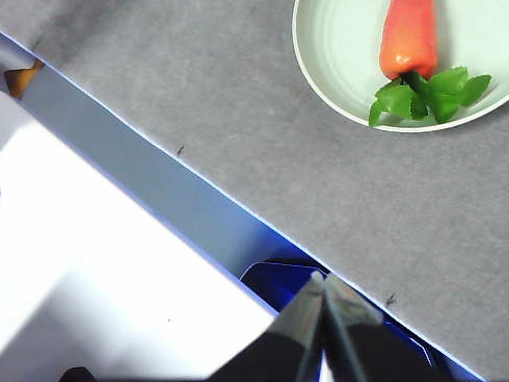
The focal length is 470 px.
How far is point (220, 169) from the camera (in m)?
0.387
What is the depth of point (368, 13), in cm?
38.0
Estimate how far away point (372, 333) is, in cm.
9.7
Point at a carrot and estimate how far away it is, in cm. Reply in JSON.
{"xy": [410, 27], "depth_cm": 32.6}
